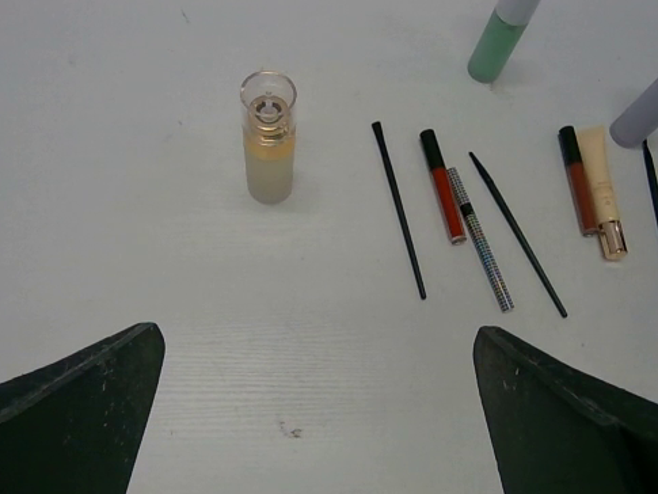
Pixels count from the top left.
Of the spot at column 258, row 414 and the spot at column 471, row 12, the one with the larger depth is the spot at column 471, row 12.
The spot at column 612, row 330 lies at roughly 41.3cm from the camera.
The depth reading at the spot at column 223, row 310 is 39.2cm.
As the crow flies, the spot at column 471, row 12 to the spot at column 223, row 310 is 37.7cm.
